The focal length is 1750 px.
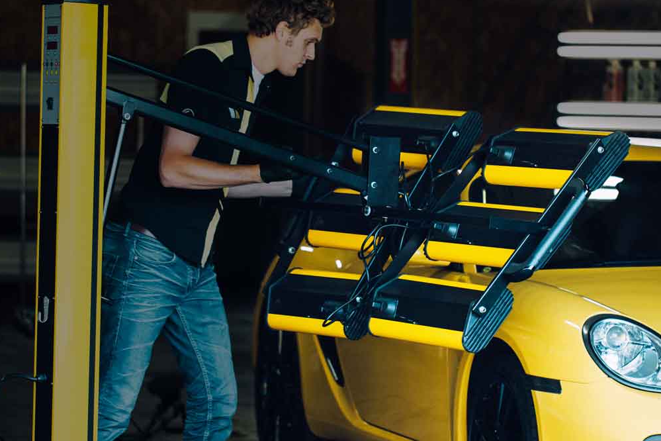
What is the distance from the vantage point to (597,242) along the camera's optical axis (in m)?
5.94

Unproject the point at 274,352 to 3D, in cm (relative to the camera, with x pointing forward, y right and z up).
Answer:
(711, -23, -54)

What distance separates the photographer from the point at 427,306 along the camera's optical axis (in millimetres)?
4848

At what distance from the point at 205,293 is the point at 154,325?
0.24m

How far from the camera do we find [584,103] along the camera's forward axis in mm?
11176

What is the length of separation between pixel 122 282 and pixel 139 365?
25 centimetres

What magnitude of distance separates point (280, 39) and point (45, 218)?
40.2 inches

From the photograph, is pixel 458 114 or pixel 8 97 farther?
pixel 8 97

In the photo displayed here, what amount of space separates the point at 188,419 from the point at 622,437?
1.35 m

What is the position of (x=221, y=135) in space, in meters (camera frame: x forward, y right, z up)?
(4.73, -0.29, 0.23)

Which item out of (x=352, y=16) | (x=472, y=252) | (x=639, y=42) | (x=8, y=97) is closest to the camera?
(x=472, y=252)

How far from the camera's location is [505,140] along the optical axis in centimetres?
497

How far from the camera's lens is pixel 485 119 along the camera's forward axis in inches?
612

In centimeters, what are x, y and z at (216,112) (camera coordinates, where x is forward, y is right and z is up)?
(513, -33, 31)

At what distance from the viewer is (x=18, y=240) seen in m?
13.8

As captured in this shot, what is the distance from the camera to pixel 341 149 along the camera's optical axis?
17.3ft

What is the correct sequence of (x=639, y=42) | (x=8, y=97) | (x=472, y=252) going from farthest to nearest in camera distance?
(x=8, y=97)
(x=639, y=42)
(x=472, y=252)

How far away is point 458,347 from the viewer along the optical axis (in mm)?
4685

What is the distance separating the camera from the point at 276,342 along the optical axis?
7.13m

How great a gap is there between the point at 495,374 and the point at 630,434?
62cm

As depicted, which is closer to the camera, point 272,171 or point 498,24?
point 272,171

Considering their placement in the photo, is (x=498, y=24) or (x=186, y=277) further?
(x=498, y=24)

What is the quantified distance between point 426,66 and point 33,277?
3.89m
